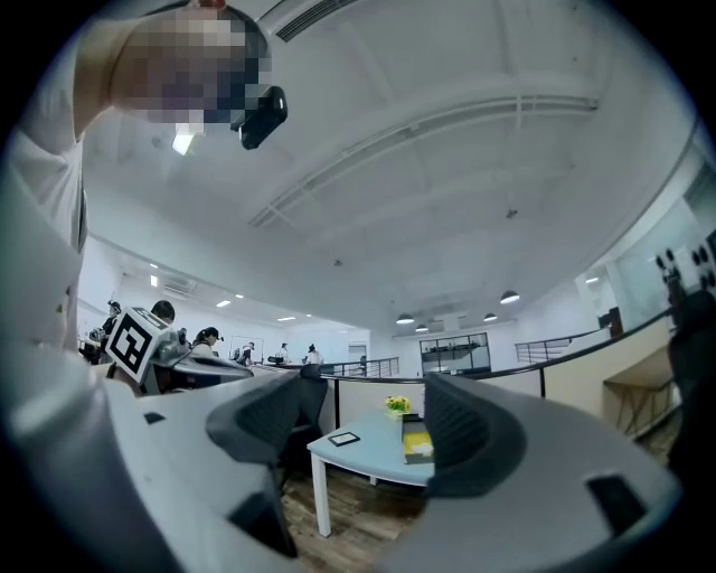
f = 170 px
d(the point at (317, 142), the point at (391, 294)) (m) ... 5.0
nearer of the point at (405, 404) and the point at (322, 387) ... point at (405, 404)
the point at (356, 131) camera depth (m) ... 1.5
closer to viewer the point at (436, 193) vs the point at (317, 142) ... point at (317, 142)
